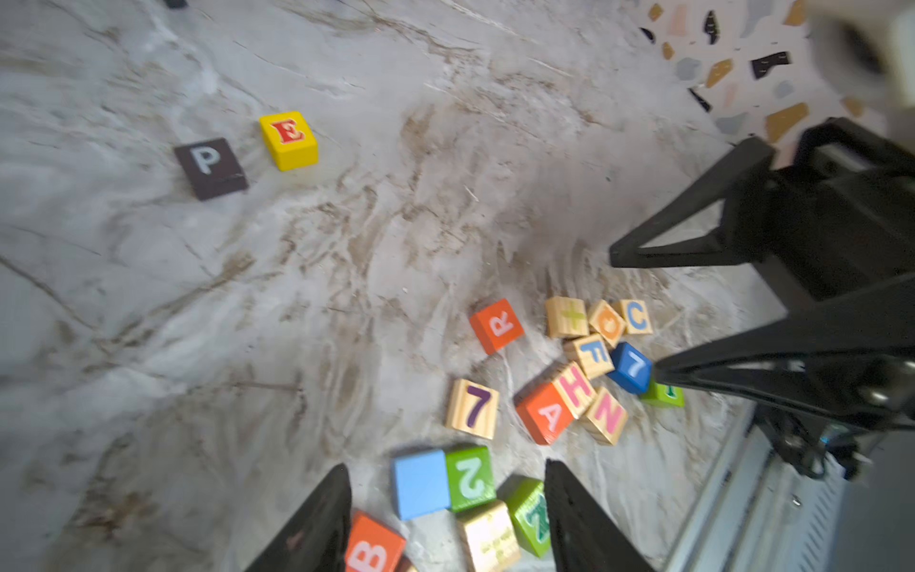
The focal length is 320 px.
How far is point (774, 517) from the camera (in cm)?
29.1
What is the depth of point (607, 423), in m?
0.245
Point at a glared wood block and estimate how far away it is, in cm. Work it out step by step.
Position in the image: (474, 400)
Endpoints: (449, 403), (497, 413)
Apparent span = √((497 - 449)² + (413 - 403)²) = 49 px
True span ≈ 3.3 cm
Distance from the camera = focal length · true span / apparent span = 320 · 3.3 / 49 = 21.6 cm
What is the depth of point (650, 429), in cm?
27.5
